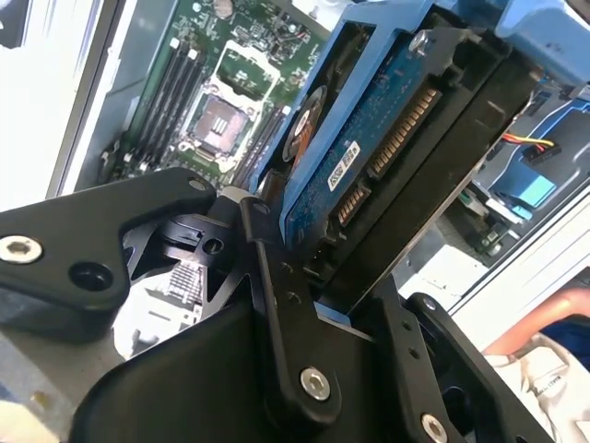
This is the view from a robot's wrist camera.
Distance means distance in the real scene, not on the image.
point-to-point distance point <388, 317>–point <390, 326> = 0.3 cm
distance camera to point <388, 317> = 9.4 cm
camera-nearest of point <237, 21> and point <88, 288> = point <88, 288>
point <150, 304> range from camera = 38.3 cm
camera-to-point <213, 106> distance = 42.6 cm
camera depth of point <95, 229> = 7.2 cm
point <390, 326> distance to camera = 9.1 cm
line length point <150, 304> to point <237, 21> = 31.3 cm
